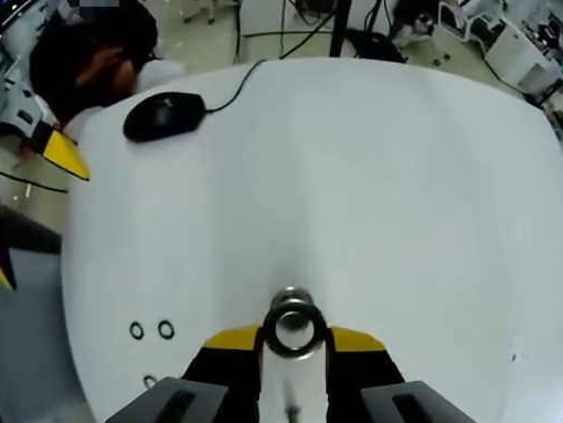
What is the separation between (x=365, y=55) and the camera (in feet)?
4.117

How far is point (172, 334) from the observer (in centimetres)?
17.7

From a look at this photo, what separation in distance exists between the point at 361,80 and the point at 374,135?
0.095 meters

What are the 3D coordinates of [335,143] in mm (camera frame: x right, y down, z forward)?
(56, -72, 235)

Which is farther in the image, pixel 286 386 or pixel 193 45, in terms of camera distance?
pixel 193 45

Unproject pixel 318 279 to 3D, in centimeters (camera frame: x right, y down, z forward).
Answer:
(3.2, 5.8, 19.3)

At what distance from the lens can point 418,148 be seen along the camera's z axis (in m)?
0.235

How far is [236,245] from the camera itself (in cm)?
20.3

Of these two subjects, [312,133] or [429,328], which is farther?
[312,133]

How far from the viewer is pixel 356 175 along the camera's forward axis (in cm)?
22.4

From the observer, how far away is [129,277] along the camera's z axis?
19.3 centimetres

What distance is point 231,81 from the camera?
0.265m

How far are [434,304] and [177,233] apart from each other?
26.1cm

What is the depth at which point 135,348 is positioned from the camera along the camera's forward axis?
0.560 ft

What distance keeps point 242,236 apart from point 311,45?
5.260 ft

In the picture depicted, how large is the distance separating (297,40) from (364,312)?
1.716 metres

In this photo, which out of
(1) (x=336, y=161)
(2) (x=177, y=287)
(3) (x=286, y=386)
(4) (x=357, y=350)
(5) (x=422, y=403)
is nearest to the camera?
(5) (x=422, y=403)

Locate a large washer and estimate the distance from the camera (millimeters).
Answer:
[269, 332], 122 millimeters
